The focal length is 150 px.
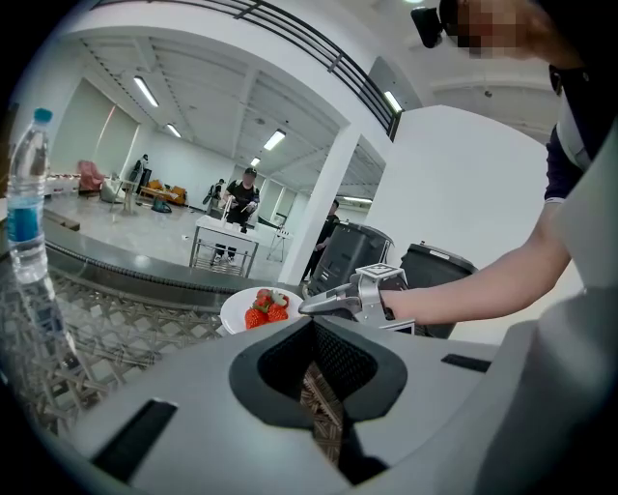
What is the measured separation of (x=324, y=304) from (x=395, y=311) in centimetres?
10.3

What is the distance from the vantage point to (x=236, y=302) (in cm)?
24.2

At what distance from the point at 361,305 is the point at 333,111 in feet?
6.92

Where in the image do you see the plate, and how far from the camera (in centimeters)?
[238, 312], 22.7 centimeters

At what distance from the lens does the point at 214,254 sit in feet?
4.76

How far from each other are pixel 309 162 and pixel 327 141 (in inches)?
48.73

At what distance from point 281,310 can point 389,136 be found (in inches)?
124.18

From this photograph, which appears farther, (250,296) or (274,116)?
(274,116)

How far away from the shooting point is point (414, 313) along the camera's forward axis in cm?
16.1

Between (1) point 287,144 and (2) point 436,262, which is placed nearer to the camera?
(2) point 436,262

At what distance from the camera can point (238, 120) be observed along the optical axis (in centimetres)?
223.9

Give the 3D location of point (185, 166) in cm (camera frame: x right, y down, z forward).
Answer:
(-433.7, -278.0, 380.4)

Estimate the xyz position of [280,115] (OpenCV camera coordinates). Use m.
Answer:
(-0.523, -2.312, 2.043)

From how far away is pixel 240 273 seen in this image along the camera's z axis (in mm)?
1799

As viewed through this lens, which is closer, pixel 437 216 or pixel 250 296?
pixel 250 296

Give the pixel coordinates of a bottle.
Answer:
(25, 209)

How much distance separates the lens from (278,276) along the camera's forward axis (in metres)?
2.59

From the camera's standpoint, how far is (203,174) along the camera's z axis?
4.23 m

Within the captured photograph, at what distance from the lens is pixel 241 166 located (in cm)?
496.7
